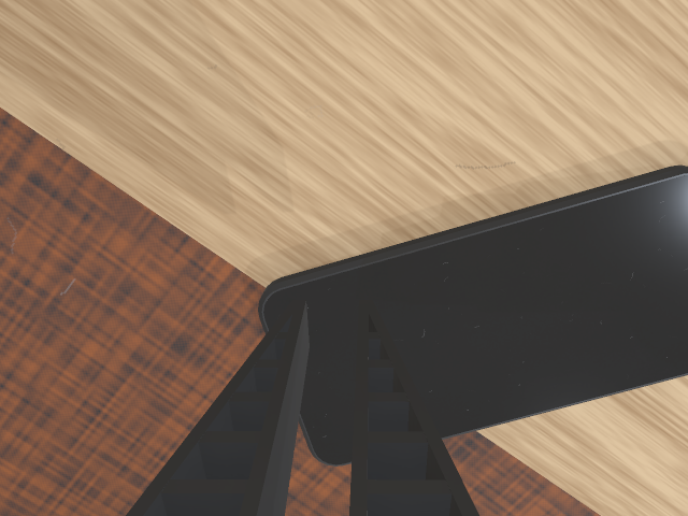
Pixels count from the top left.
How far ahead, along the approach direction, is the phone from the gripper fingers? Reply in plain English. Something like 2.3 centimeters.
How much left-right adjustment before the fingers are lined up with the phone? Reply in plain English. My estimate is 5.7 centimeters right.
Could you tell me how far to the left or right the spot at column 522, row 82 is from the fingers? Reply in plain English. Roughly 5.4 centimeters right for the spot at column 522, row 82.
